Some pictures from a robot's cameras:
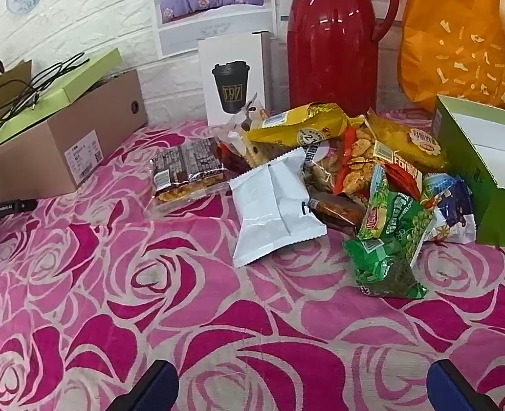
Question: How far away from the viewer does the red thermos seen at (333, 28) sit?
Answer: 34.9 cm.

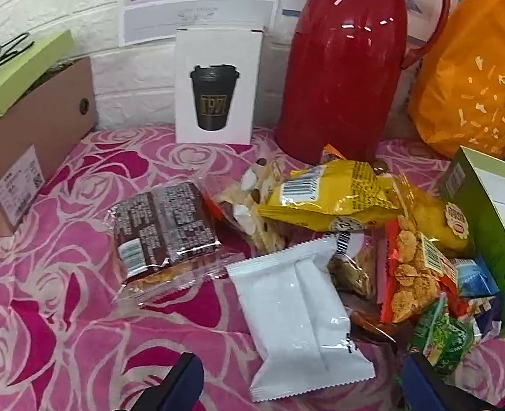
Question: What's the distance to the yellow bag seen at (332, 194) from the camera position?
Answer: 18.9 cm.

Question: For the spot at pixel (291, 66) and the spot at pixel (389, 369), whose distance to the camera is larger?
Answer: The spot at pixel (291, 66).

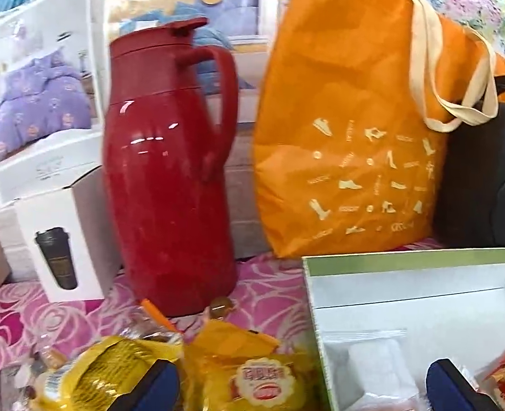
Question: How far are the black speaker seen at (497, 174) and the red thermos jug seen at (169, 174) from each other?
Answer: 33.2 cm.

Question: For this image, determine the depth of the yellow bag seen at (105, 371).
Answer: 15.6 cm.

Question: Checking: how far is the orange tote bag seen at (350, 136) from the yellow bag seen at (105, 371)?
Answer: 29.6 cm.

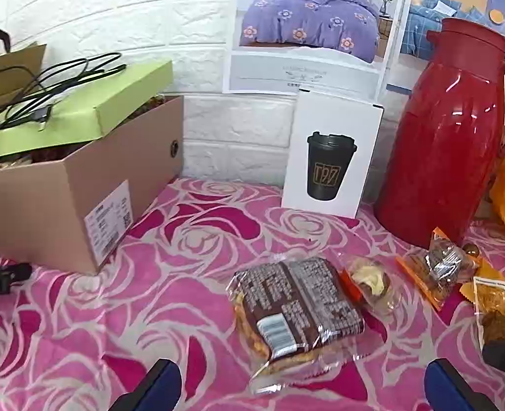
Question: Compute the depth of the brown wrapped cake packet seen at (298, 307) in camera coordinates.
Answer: 20.1 cm.

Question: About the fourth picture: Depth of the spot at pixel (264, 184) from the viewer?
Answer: 47.8 cm.

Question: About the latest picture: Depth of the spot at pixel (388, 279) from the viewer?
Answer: 22.8 cm.

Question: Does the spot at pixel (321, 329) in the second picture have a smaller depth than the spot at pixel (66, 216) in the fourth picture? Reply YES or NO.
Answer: YES.

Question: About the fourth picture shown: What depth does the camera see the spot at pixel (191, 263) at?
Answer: 27.7 cm.

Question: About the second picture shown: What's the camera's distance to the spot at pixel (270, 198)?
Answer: 20.7 cm.

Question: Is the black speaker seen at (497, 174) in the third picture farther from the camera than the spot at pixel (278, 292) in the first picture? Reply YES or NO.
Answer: YES.

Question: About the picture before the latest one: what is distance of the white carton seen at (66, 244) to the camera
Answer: 30.6 cm.

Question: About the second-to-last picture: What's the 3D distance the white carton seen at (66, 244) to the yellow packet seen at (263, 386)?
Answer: 27.4 cm.

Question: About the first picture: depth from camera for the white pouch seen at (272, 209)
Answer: 22.7 cm.

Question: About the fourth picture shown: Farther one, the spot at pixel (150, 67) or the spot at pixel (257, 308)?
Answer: The spot at pixel (150, 67).

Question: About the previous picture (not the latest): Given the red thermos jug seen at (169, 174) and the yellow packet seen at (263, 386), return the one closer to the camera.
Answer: The yellow packet.

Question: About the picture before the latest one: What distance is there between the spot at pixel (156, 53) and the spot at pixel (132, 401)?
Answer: 26.1 cm.

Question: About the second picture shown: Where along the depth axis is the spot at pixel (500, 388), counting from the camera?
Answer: 14.9 cm.

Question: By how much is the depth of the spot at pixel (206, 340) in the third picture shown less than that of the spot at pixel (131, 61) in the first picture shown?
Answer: 28.4 cm.

